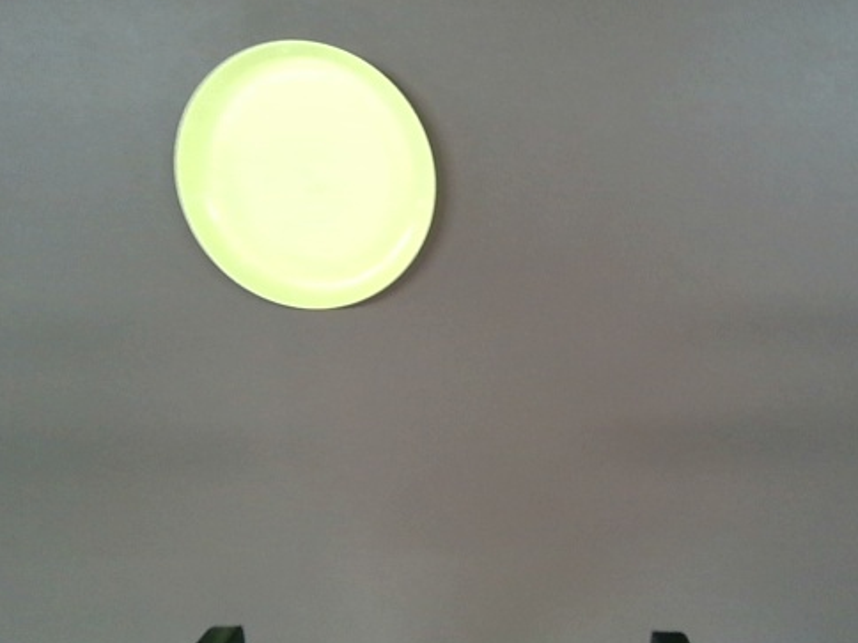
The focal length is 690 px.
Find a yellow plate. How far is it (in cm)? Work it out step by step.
Pixel: (305, 174)
Edges: (304, 41), (304, 309)
Size in pixels = 309 − 41 = 268 px
True size ≈ 18.7 cm
Depth = focal length × true size / size in pixels = 690 × 18.7 / 268 = 48.1 cm
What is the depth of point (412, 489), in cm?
59.3
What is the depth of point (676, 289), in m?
0.54
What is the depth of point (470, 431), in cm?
57.6
